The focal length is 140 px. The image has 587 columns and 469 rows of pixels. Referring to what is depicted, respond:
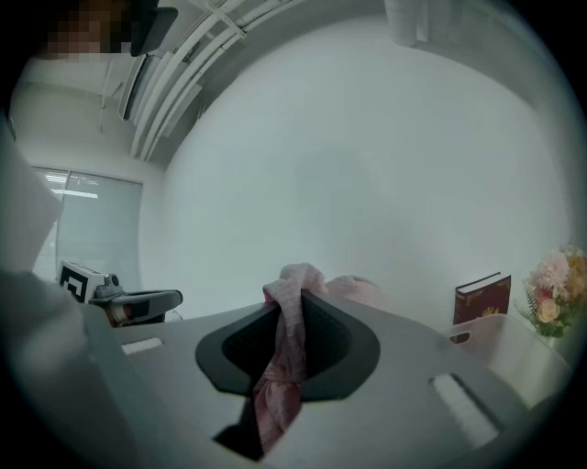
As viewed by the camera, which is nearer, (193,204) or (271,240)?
(271,240)

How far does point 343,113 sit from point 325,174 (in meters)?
0.26

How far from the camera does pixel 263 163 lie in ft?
1.79

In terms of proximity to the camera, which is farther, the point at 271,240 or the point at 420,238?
the point at 271,240

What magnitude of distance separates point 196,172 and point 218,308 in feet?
3.07

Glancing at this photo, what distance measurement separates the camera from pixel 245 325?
0.214 feet

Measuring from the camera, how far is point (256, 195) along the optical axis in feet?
1.81

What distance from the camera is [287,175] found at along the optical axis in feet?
1.59

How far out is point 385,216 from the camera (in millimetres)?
334

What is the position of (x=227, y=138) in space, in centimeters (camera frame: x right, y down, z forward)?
(-38.8, -56.3, 70.1)

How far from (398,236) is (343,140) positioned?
0.34 meters

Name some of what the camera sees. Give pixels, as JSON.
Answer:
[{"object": "basket", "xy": [503, 340]}]

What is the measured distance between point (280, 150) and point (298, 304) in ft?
1.84

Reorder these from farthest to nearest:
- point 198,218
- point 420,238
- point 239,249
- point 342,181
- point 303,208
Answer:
point 198,218
point 239,249
point 303,208
point 342,181
point 420,238

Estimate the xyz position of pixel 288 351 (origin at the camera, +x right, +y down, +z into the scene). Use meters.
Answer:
(-0.003, 0.096, 0.091)

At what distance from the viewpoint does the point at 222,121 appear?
0.77m

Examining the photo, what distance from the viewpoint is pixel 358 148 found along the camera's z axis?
37.0 centimetres

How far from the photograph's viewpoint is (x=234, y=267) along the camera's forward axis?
59.8cm
